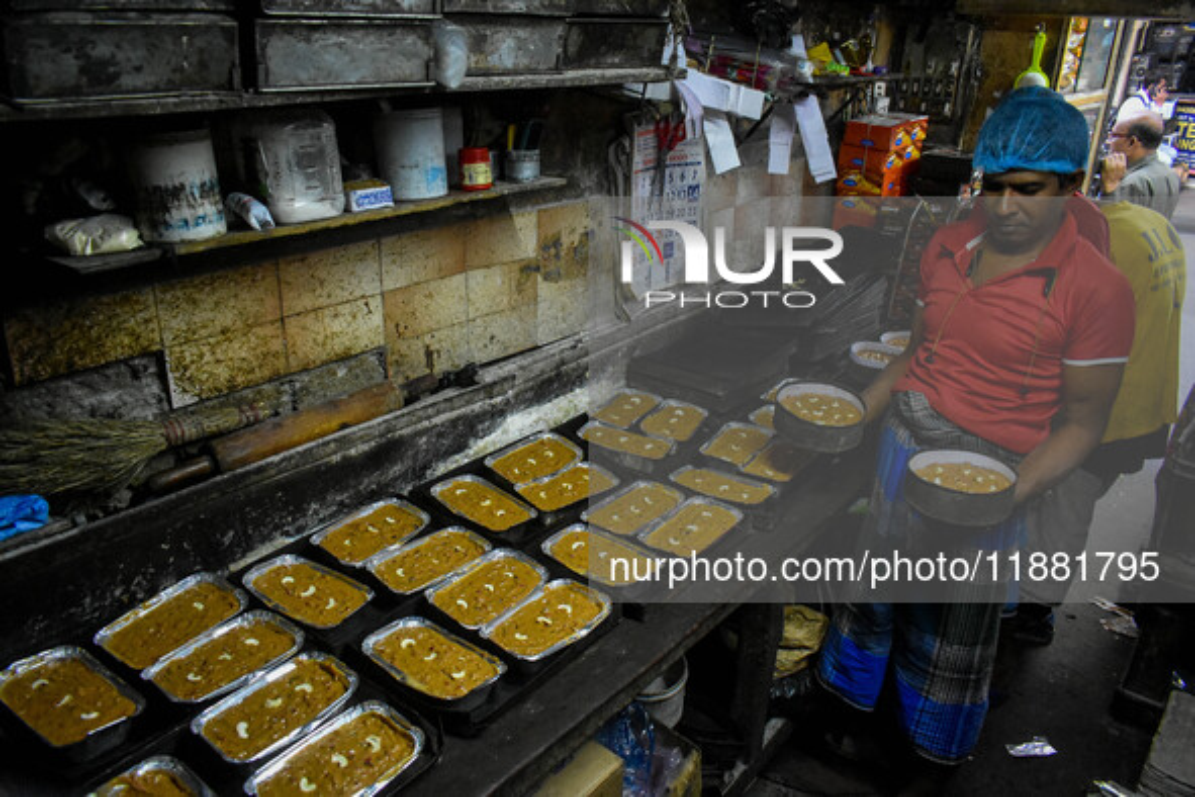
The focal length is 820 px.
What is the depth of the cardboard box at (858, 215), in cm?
586.3
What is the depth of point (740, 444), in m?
4.047
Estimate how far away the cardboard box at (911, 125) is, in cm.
606.2
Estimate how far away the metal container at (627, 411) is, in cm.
429.3
